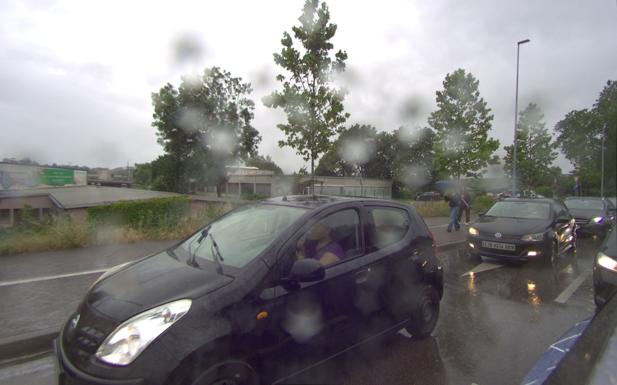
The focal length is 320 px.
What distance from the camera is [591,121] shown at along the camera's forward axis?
159 ft

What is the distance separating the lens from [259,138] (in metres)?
37.0

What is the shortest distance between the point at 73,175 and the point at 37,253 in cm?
4992

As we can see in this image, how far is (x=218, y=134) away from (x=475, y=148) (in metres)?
26.3

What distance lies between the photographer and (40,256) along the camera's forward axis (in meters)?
5.73

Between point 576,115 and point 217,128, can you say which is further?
point 576,115

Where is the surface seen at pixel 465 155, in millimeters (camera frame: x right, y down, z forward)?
(9729, -1927, 19219)

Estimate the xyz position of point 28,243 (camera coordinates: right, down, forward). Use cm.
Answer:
(-525, 101, 607)

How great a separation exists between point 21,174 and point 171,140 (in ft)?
90.8

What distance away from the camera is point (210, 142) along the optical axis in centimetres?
3341

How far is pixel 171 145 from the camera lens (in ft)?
104

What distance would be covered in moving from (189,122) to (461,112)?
2480 centimetres

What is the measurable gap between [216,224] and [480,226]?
21.0 feet

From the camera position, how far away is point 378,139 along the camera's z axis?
7145 cm

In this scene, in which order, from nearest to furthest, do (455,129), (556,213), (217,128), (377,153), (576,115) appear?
(556,213) → (455,129) → (217,128) → (576,115) → (377,153)

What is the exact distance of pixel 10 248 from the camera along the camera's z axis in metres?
5.84

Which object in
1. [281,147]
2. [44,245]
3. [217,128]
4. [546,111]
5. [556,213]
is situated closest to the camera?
[44,245]

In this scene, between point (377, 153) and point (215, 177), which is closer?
point (215, 177)

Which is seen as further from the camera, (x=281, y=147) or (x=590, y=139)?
(x=590, y=139)

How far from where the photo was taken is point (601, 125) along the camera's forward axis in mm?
45672

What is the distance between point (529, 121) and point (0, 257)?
33.5 meters

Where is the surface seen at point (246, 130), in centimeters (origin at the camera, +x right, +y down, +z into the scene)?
(-687, -672, 3818)

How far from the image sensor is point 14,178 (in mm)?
42497
